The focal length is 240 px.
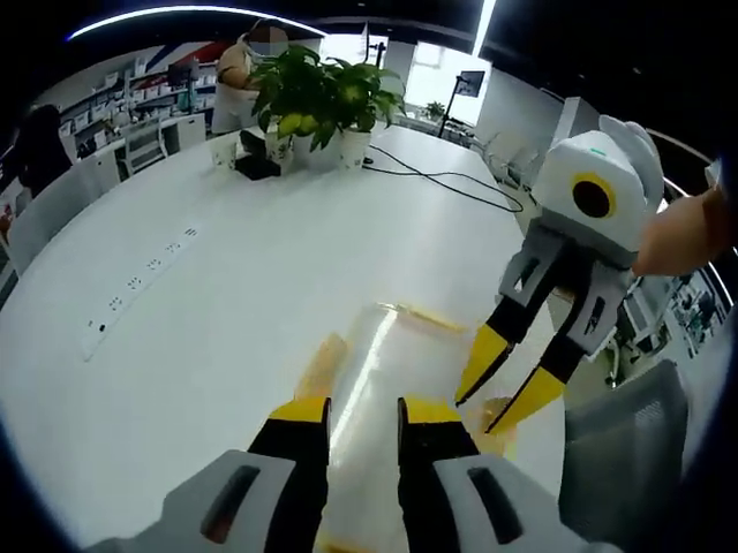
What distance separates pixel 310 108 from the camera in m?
0.399

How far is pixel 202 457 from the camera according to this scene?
128mm

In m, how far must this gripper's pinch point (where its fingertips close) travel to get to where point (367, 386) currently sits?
0.095

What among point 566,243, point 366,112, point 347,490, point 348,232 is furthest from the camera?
point 366,112

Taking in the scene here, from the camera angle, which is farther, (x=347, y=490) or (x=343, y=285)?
(x=343, y=285)

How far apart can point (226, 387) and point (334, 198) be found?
377 millimetres

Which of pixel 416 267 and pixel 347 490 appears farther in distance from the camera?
pixel 416 267

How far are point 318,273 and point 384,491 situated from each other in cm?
24.9

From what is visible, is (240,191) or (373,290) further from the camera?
(240,191)

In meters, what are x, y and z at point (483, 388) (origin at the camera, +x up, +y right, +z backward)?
(-0.111, 0.128, -0.223)

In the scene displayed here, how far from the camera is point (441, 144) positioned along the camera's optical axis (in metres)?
1.224

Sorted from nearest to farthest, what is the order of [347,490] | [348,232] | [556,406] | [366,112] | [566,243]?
1. [566,243]
2. [347,490]
3. [556,406]
4. [348,232]
5. [366,112]

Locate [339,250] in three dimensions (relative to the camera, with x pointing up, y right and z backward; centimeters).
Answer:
(4.9, -3.5, -33.8)

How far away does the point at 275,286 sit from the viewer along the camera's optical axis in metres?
0.272

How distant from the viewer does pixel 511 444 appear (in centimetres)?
17.7

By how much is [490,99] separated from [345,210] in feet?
17.841

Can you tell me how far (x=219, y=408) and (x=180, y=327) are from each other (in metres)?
0.104

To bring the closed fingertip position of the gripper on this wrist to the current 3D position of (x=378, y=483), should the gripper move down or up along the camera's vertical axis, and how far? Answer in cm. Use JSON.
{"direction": "down", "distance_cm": 10.8}

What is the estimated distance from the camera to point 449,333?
0.883 feet

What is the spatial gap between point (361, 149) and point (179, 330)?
520 millimetres

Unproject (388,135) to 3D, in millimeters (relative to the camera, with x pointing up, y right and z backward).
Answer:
(764, 119, -1066)

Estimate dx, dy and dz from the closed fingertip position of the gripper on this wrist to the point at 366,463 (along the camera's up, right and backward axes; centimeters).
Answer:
(-9.4, 0.4, -3.5)

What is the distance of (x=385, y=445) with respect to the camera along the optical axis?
0.567 feet

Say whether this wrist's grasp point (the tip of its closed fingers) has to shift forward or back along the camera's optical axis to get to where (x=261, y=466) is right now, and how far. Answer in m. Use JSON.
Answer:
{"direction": "back", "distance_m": 0.074}

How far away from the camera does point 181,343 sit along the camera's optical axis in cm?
19.4

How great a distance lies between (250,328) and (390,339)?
0.477ft

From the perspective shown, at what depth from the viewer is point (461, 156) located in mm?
1095
